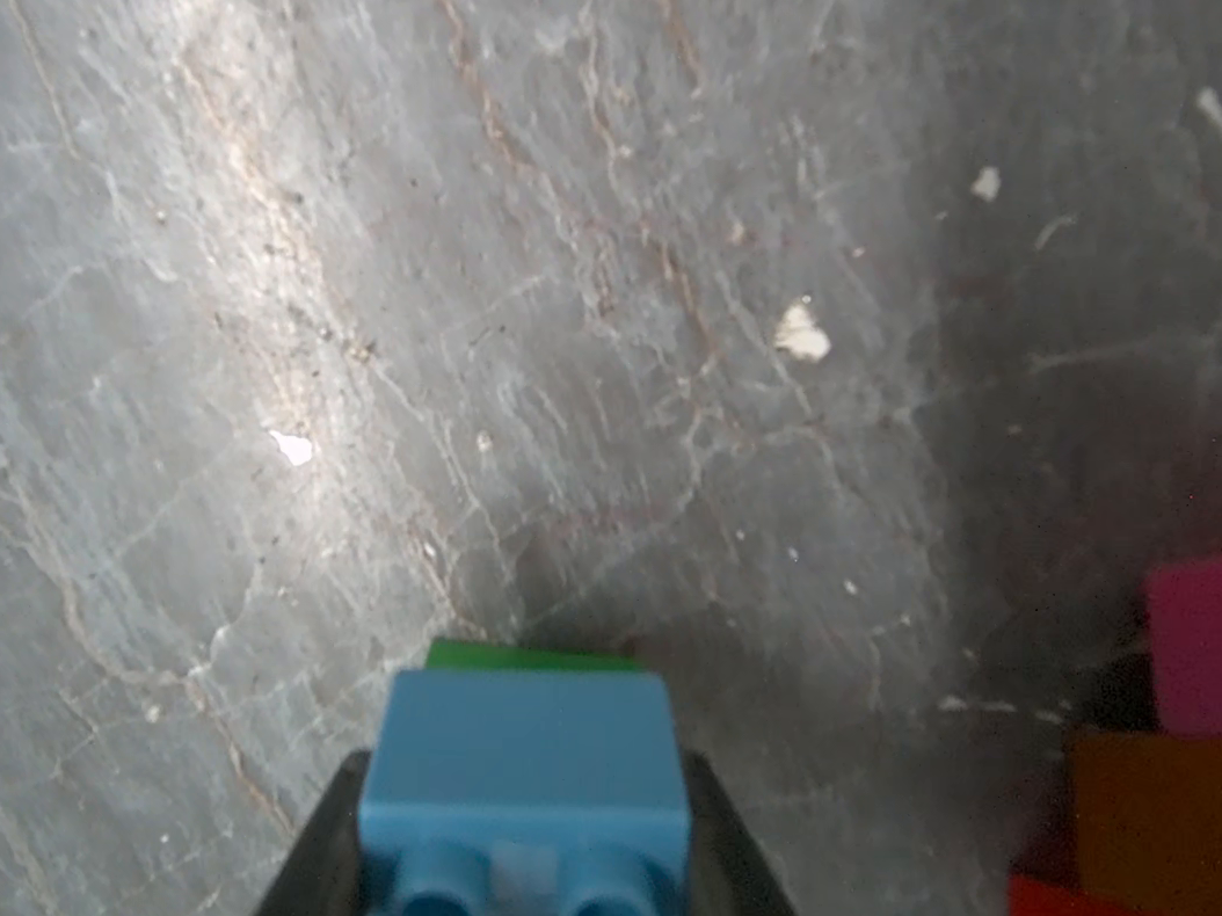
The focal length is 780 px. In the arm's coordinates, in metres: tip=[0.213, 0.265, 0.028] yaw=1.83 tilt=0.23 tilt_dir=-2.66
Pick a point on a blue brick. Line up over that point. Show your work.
Blue brick: pixel (525, 765)
Going straight down, the gripper lands at: (541, 788)
Error right in the image ≈ -0.001 m
Error up in the image ≈ 0.015 m
Image right, in the arm's axes = (cos(yaw), sin(yaw)) = (cos(1.83), sin(1.83)) = (-0.256, 0.967)
Image up, in the arm's axes = (-sin(yaw), cos(yaw)) = (-0.967, -0.256)
Move = error right * image right + error up * image up = -0.001 * (-0.256, 0.967) + 0.015 * (-0.967, -0.256) = (-0.014, -0.005) m
Target = tip + move = (0.213, 0.265) + (-0.014, -0.005) = (0.199, 0.260) m
Distance to move = sqrt((-0.014)^2 + (-0.005)^2) = 0.015 m
Lined up already (within 0.02 m)? 0.015 < 0.02, so yes
